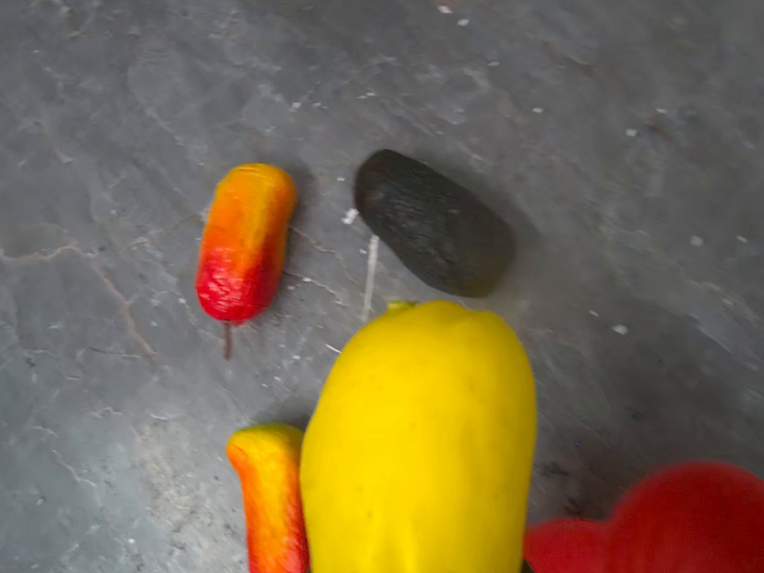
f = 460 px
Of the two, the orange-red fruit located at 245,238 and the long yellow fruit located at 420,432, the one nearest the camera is the long yellow fruit.
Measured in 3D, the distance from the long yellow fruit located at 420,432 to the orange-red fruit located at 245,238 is 190 millimetres.
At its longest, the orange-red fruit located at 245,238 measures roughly 78 millimetres.
